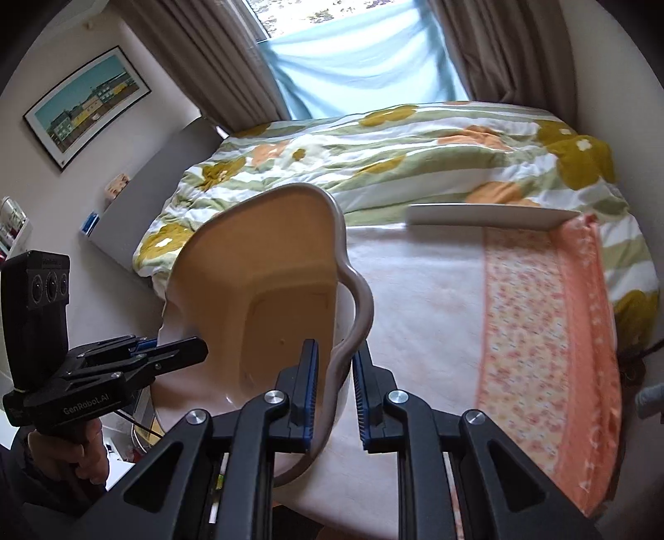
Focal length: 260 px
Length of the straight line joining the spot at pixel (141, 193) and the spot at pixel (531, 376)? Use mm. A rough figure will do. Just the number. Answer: 1526
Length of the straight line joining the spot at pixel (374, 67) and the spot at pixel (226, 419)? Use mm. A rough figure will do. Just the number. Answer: 1581
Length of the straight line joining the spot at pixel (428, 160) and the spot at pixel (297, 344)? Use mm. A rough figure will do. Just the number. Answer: 612
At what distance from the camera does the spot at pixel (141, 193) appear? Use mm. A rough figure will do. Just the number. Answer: 974
